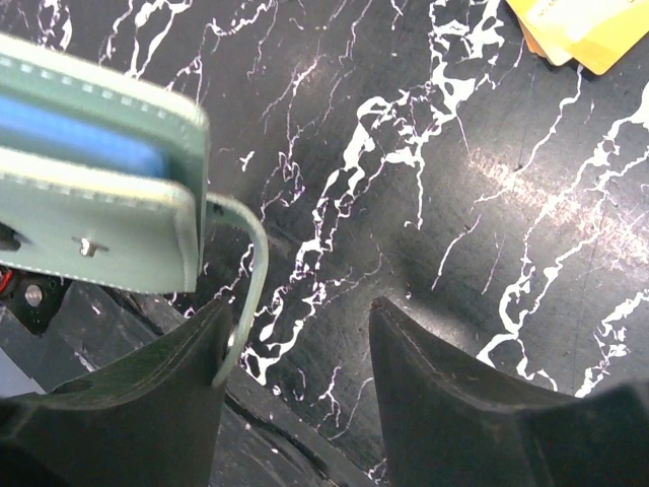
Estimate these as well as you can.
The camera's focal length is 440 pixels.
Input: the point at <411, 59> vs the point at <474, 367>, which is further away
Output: the point at <411, 59>
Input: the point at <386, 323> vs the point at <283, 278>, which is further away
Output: the point at <283, 278>
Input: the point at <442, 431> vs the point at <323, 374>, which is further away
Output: the point at <323, 374>
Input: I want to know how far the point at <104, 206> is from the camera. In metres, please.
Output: 0.08 m
